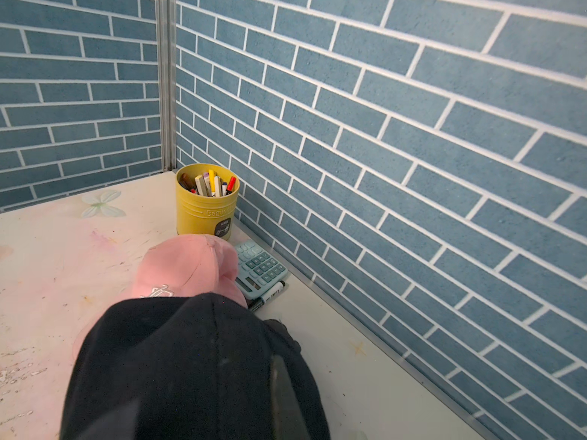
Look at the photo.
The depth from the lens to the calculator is fifty-two centimetres.
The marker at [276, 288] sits fifty centimetres from the camera.
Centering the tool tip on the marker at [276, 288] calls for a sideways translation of three centimetres to the right.
